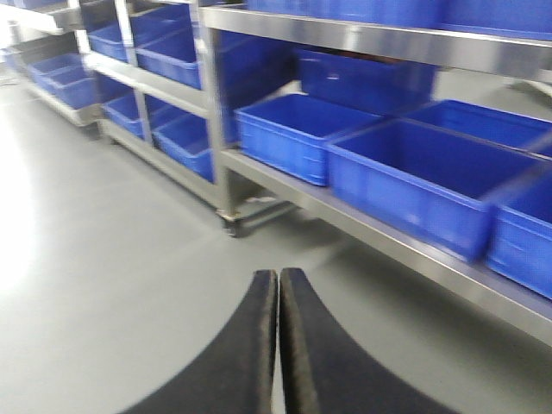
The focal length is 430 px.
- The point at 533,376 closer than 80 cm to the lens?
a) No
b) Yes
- a
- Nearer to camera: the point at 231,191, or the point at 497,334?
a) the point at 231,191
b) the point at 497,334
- b
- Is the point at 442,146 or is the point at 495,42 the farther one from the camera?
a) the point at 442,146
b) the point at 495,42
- a
